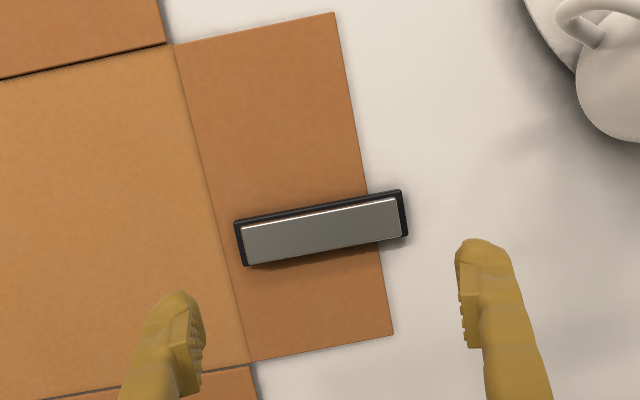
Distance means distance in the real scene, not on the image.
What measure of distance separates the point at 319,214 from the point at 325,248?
0.024 meters

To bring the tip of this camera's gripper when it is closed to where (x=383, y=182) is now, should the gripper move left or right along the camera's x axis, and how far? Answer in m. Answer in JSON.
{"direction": "right", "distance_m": 0.042}

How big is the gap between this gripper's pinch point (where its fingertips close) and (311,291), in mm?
157

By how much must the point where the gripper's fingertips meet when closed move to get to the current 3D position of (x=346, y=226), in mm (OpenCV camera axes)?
(15, -18, 129)

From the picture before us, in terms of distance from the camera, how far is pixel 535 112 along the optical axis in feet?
0.987

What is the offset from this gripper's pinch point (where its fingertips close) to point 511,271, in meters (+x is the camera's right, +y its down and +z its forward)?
(0.058, -0.014, -0.030)

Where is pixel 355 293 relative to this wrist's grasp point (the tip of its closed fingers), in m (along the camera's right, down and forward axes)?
(0.023, 0.033, 0.155)

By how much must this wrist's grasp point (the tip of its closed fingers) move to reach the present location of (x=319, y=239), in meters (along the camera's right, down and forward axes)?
(-0.003, -0.009, 0.130)

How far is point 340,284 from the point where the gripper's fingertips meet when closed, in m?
0.156

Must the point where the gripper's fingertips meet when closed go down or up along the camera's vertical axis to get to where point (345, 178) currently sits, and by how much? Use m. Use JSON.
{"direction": "up", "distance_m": 0.051}

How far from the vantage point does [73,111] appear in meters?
0.304

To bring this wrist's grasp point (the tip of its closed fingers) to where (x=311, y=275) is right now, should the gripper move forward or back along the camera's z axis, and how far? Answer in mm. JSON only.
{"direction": "forward", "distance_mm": 152}

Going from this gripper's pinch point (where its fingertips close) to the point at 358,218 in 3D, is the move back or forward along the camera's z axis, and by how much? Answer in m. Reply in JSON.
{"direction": "forward", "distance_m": 0.128}

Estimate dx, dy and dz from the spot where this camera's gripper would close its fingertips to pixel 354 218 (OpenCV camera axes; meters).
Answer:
(0.021, -0.024, 0.128)

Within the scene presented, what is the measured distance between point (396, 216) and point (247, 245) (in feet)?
0.339

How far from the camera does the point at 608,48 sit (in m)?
0.242

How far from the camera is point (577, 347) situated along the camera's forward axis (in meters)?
0.332

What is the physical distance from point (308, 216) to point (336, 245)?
28 mm

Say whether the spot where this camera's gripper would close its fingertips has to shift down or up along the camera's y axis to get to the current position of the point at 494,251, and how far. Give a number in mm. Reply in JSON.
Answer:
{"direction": "up", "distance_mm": 19}

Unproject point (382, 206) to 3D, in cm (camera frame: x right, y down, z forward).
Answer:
(4.2, 0.4, 29.6)
